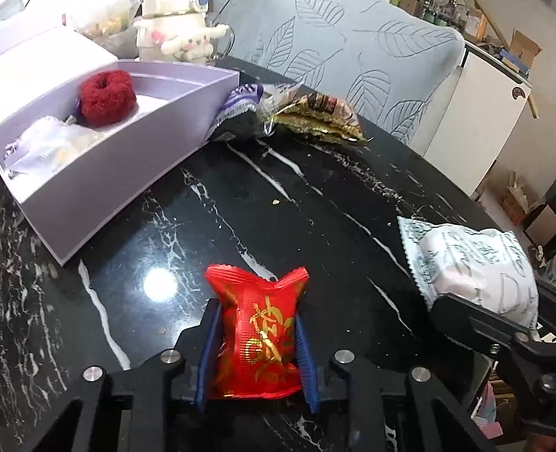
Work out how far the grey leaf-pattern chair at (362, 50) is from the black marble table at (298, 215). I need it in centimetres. 39.7 cm
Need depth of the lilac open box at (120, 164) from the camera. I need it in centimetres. 14.8 cm
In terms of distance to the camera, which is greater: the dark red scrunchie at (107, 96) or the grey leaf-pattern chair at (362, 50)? the grey leaf-pattern chair
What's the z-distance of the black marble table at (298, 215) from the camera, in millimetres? 186 mm
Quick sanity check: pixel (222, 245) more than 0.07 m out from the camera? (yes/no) yes
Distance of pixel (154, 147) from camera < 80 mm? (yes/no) no
